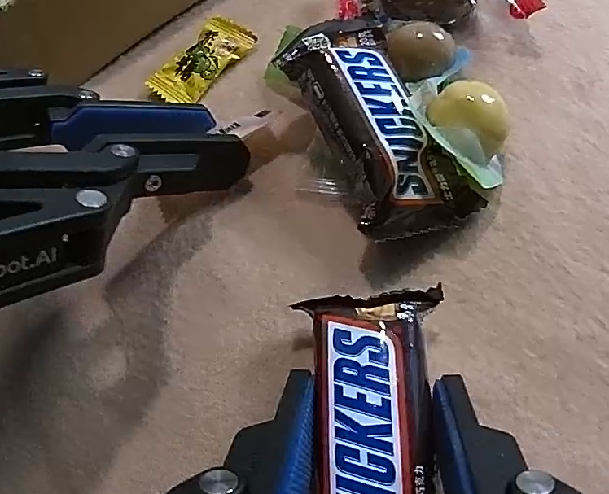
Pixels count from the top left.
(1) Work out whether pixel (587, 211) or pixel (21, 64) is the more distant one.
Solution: pixel (21, 64)
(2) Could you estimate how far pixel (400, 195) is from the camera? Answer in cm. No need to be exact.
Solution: 14cm
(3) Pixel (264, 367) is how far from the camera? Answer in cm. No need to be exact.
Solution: 14cm
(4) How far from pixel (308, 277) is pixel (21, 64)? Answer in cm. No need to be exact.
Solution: 16cm
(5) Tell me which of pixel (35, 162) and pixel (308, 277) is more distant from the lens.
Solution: pixel (308, 277)
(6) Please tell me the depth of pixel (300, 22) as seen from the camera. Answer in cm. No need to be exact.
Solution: 21cm
